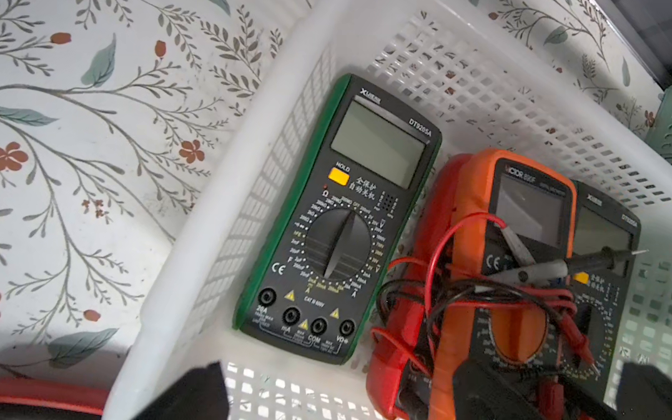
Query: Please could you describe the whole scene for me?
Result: A white plastic basket with perforated sides sits on a pale surface printed with leaves and small reddish flowers. Inside it are multimeters with green, orange and red casings, along with a tangle of red and black test leads. Dark, blurry shapes that look like parts of a gripper appear along the bottom edge.
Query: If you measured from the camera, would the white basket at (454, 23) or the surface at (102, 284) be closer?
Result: The white basket at (454, 23), by the look of it.
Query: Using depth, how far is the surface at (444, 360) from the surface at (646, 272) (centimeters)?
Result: Around 20.5 centimetres.
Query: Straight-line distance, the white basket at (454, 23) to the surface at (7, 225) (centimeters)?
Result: Roughly 27.2 centimetres in a straight line.
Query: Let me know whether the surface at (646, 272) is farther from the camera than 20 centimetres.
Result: yes
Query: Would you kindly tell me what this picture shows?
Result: It shows several digital multimeters with tangled red and black test leads in a white perforated basket on a floral-patterned surface.
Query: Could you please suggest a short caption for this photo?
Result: Multimeters in a white plastic basket
